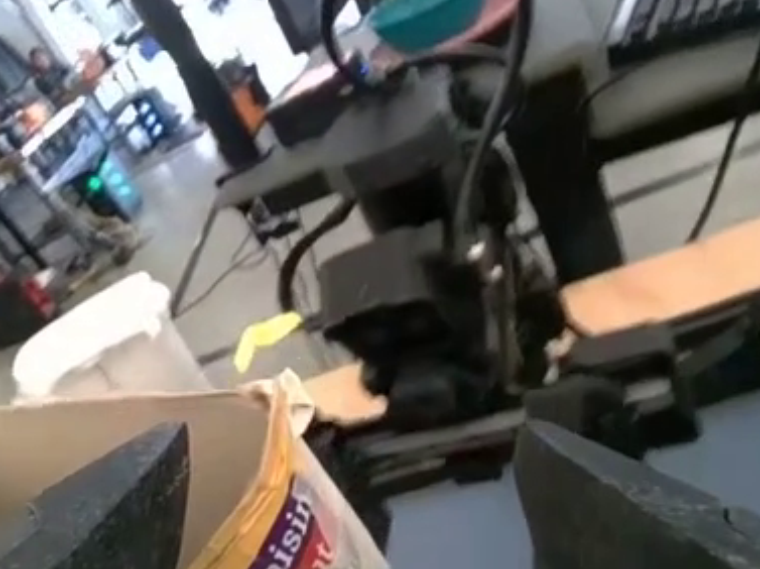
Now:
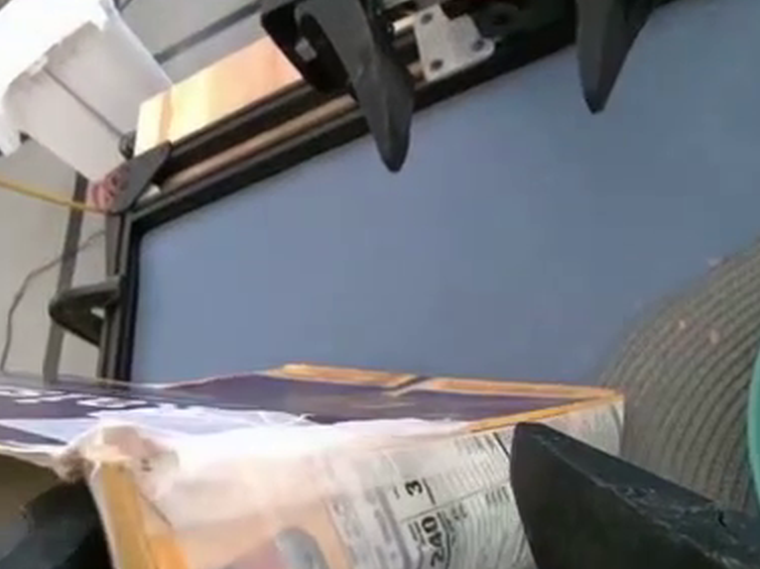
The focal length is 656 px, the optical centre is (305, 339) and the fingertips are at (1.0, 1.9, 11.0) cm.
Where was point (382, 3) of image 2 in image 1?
[362, 451]
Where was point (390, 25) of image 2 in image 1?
[368, 469]
